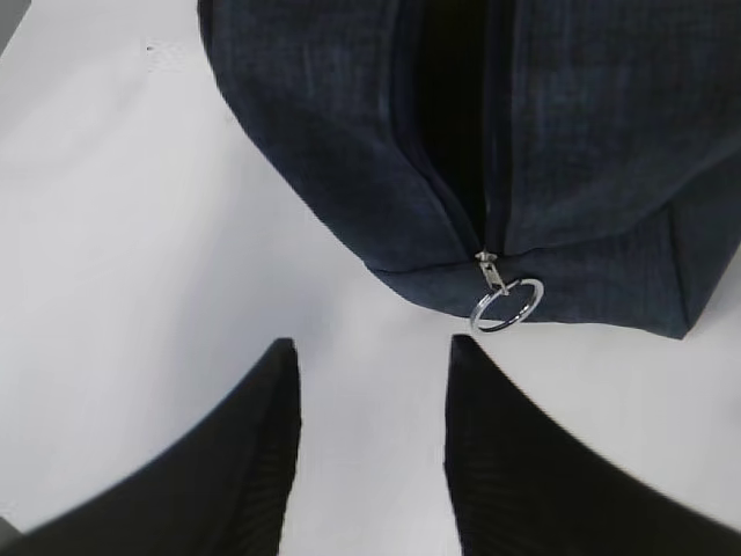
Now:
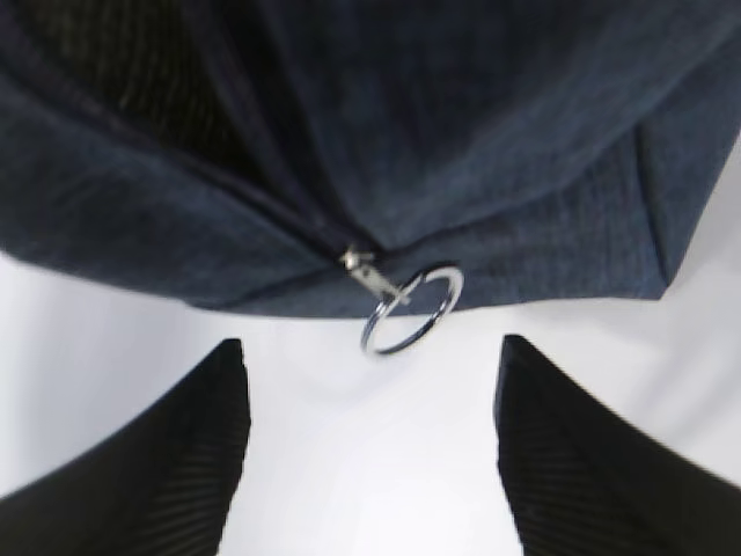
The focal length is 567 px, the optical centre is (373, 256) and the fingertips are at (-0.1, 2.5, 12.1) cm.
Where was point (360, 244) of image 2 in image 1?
[491, 247]
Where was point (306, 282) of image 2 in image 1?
[448, 267]
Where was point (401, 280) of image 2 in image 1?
[506, 279]
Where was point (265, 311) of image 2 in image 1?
[414, 284]
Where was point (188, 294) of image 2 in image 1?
[380, 258]
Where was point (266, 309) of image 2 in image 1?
[415, 283]
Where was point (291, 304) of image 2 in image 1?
[431, 282]
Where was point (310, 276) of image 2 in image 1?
[453, 264]
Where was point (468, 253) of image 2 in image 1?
[552, 270]
